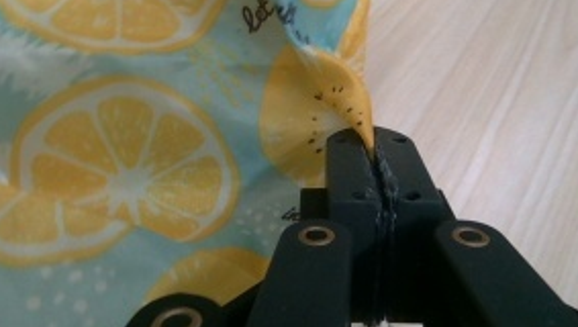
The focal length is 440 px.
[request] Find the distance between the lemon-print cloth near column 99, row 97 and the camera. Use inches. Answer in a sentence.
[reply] Seen from the camera, the lemon-print cloth near column 99, row 97 lies at a depth of 4.4 in.
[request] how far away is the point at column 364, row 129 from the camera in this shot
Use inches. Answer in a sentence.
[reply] From where the picture was taken, the point at column 364, row 129 is about 4.3 in away.
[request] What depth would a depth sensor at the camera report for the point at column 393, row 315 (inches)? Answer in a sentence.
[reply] Measured from the camera, the point at column 393, row 315 is 3.1 in away.
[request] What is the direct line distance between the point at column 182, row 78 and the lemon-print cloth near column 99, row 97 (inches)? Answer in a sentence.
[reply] The straight-line distance between the point at column 182, row 78 and the lemon-print cloth near column 99, row 97 is 0.8 in.
